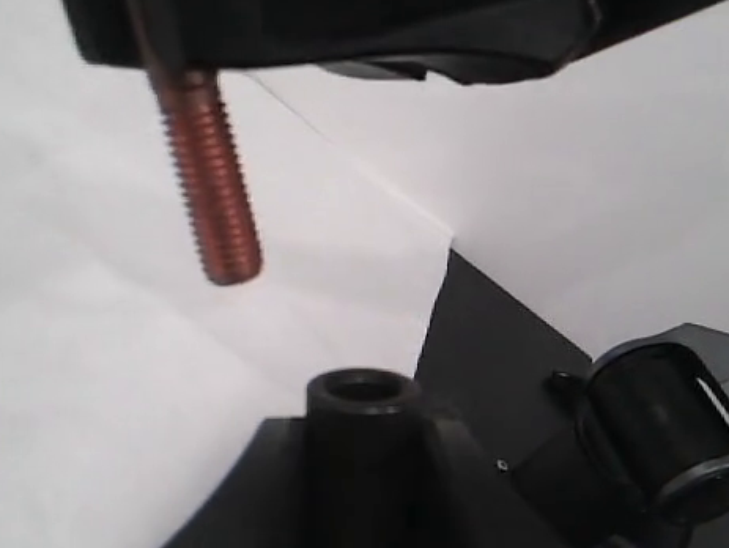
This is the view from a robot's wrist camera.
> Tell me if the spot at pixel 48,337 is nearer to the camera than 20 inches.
yes
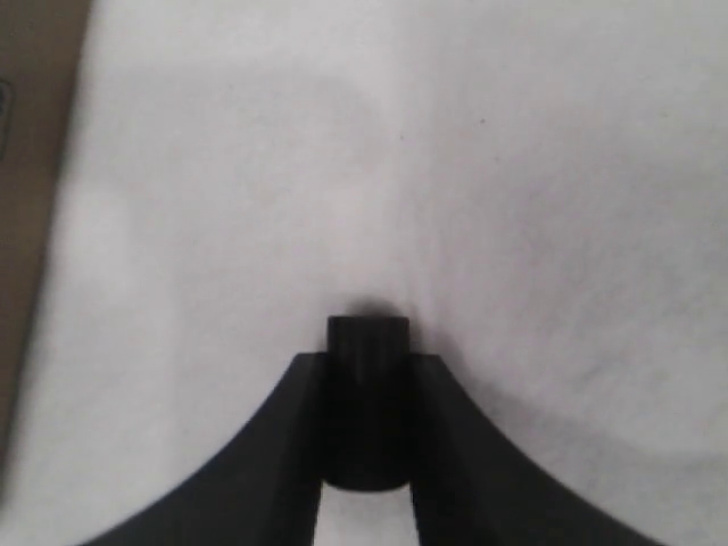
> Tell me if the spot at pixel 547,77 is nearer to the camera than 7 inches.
yes
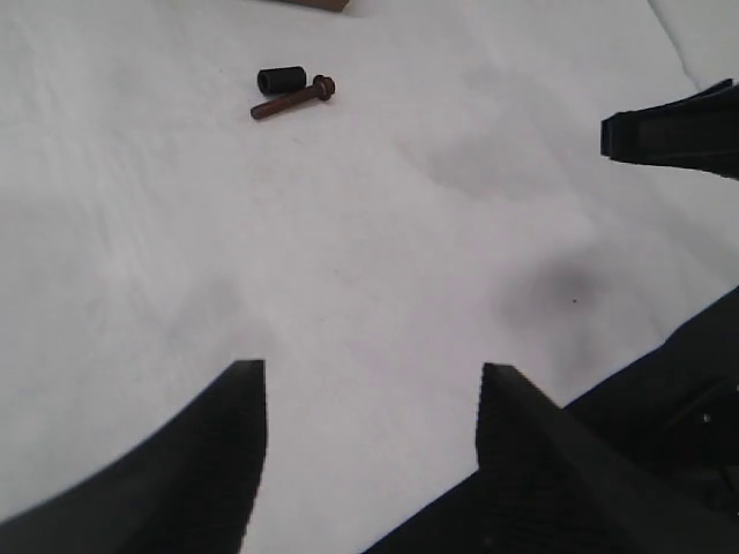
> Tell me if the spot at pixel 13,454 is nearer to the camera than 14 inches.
yes
